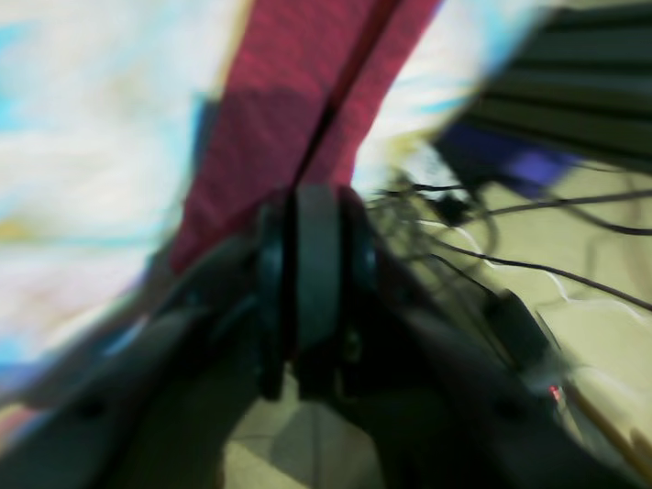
which is nearer, point (315, 38) or point (642, 352)
Answer: Depth-wise, of point (315, 38) and point (642, 352), the nearer is point (315, 38).
What's the straight distance from point (626, 45) over to point (600, 85)?
Answer: The distance of point (626, 45) from point (600, 85) is about 20 millimetres.
If you stretched a string from point (21, 79) straight to point (642, 352), how long would it be?
Answer: The distance from point (21, 79) to point (642, 352) is 1439 millimetres.
depth check: point (600, 85) beyond point (21, 79)?
Answer: yes
